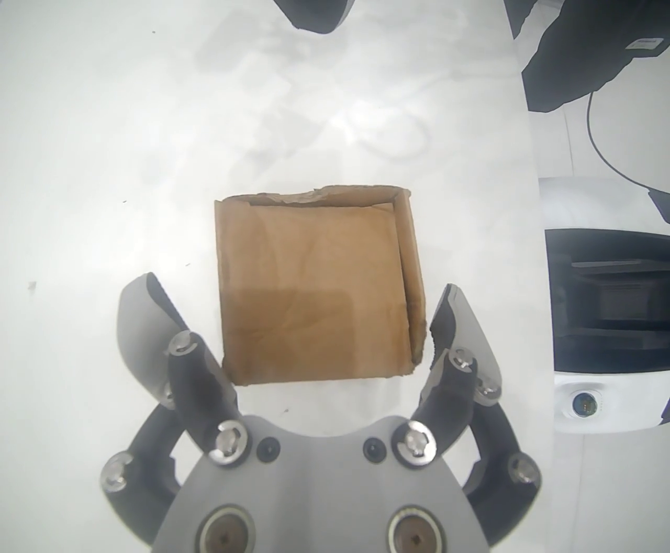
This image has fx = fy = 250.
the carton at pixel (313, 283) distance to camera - 10.8 cm
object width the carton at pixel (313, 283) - 8.6 cm
